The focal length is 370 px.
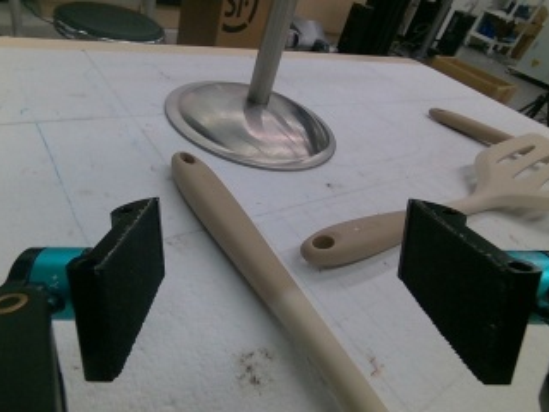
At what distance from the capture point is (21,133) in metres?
0.220

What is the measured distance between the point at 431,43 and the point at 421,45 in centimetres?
12.4

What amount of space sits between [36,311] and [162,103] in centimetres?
27.1

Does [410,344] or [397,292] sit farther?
[397,292]

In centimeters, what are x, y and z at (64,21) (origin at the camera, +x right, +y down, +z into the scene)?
(-58.1, -51.0, 98.1)

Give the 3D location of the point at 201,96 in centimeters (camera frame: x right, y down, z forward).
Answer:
(-6.3, -9.4, 31.8)

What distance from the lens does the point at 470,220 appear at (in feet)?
0.970

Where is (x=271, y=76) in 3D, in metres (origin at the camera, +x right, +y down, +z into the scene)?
(-0.003, -0.109, 0.315)

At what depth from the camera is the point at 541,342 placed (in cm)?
21.3

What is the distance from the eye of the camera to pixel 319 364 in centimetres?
14.8

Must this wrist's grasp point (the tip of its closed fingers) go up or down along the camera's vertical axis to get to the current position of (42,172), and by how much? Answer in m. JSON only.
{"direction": "up", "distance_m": 0.026}

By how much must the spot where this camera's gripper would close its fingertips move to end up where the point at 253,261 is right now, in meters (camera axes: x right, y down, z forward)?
(-0.011, 0.019, 0.061)

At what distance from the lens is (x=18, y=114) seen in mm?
235

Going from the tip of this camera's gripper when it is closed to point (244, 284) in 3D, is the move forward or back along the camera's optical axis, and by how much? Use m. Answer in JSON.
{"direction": "forward", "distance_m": 0.068}

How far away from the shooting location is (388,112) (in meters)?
0.437

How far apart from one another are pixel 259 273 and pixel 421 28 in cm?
396.1

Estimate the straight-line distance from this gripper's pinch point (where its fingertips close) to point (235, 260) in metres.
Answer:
0.073

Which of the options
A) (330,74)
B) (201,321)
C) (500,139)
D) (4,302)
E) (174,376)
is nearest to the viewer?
(4,302)

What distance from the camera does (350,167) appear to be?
0.308m

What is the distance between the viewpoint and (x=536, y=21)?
12.994ft

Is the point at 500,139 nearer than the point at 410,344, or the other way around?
the point at 410,344

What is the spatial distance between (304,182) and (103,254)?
0.684ft

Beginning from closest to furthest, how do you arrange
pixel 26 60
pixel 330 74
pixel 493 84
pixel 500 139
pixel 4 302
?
1. pixel 4 302
2. pixel 26 60
3. pixel 500 139
4. pixel 330 74
5. pixel 493 84

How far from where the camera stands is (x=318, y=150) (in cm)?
30.7

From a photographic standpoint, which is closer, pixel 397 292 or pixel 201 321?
pixel 201 321

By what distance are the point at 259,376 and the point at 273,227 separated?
0.303 ft

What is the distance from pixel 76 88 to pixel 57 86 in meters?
0.013
